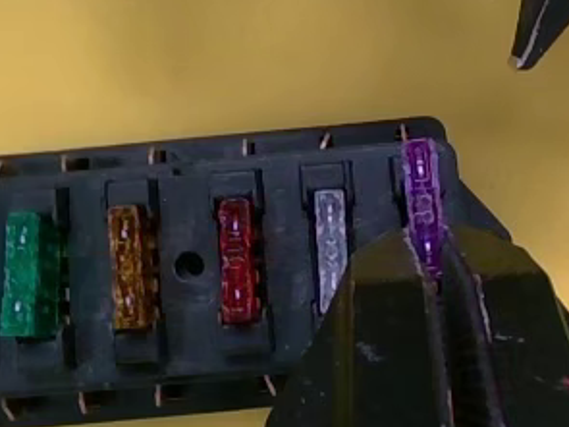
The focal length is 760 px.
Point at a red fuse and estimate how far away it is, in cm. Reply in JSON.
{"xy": [236, 228], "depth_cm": 12.7}
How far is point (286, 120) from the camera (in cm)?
15.3
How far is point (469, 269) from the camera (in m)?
0.080
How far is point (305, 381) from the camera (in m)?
0.070
